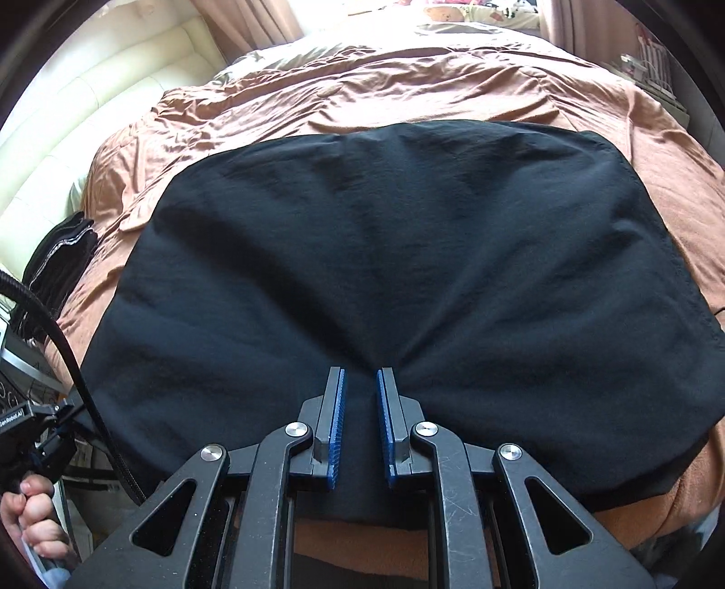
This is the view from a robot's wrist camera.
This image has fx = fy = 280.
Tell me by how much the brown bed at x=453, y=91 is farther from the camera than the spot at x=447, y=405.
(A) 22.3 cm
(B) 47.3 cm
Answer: A
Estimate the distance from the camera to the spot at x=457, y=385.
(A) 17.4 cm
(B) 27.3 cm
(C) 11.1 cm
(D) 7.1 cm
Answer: C
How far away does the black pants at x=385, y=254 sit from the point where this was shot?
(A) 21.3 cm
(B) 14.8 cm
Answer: B
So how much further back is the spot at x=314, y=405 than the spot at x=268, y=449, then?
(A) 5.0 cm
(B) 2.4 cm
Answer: B
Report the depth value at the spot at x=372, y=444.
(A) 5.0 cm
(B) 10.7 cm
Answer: B
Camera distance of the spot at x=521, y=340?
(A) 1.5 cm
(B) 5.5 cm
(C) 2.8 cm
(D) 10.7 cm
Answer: D
